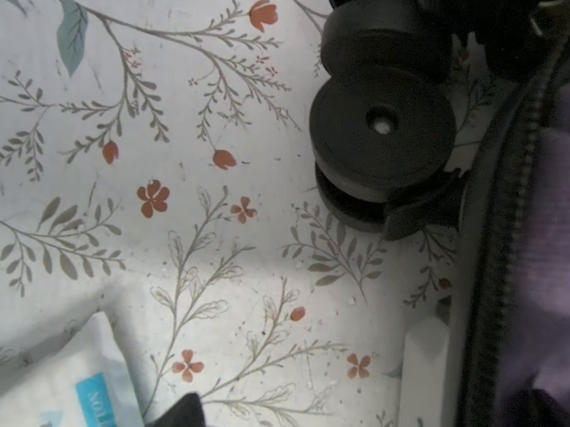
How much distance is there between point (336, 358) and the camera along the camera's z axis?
0.171 meters

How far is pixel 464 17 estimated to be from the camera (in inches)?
4.95

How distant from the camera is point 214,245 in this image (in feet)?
0.614

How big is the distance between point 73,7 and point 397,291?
0.217 meters

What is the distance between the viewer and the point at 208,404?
0.182 m

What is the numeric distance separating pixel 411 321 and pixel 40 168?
0.200m

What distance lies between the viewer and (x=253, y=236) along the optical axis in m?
0.184

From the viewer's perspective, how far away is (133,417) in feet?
0.580

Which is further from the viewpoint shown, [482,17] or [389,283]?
[389,283]

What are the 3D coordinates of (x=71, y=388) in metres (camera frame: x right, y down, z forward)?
(-0.085, 0.068, 0.169)

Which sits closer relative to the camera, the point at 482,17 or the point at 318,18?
the point at 482,17

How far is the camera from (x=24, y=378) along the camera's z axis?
18.2 centimetres

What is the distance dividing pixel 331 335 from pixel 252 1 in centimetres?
16.7

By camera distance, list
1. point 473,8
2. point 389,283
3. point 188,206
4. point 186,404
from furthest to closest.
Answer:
point 188,206, point 389,283, point 473,8, point 186,404

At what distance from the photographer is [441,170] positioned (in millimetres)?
123

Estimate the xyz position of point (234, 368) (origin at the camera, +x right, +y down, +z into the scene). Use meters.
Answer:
(-0.023, 0.071, 0.181)

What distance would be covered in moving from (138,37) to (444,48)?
0.157 meters

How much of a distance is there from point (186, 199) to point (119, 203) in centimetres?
3.3

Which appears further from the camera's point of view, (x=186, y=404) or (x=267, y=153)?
(x=267, y=153)

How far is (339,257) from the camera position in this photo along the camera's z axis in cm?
17.4

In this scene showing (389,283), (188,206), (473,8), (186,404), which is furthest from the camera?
(188,206)

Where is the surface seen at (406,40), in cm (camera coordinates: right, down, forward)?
(4.6, -6.1, 12.4)

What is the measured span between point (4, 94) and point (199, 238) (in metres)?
0.121
